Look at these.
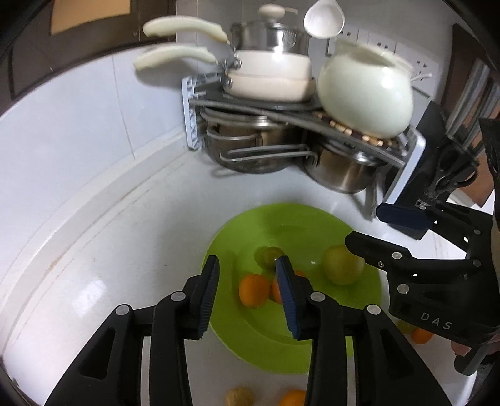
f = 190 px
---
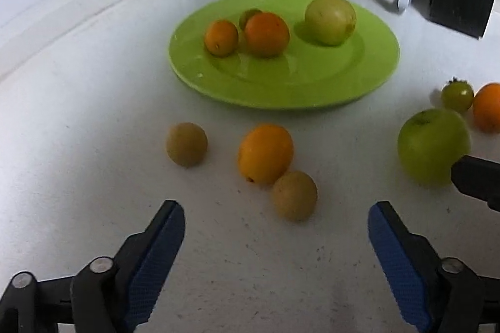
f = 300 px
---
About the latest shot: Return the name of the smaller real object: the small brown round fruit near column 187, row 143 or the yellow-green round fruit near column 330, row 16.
the small brown round fruit
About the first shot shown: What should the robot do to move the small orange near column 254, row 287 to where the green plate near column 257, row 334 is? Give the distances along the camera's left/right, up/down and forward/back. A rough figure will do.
0 cm right; 5 cm down; 2 cm back
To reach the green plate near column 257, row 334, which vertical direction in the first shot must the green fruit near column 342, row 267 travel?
down
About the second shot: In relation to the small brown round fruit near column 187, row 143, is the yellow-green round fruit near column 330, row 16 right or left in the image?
right
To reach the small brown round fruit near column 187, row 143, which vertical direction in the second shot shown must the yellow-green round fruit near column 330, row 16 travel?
down
